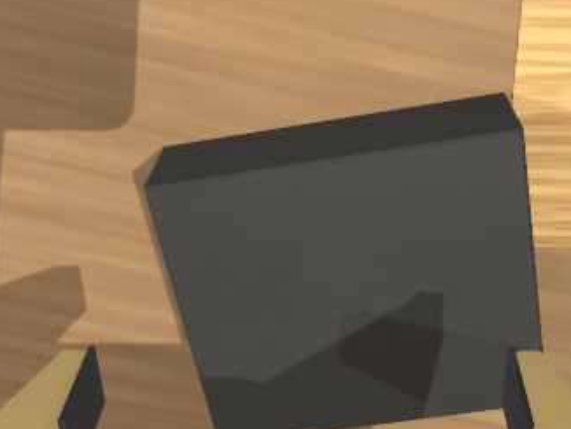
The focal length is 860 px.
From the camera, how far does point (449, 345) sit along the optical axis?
204mm

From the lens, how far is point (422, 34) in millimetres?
196

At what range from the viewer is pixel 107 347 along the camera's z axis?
0.241 meters

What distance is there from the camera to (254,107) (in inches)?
8.14

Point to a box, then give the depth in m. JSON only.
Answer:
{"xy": [352, 267], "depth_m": 0.196}

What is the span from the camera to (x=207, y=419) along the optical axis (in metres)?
0.251

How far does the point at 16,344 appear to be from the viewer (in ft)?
0.795

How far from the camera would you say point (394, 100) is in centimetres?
20.4

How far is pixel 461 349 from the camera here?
0.669 ft
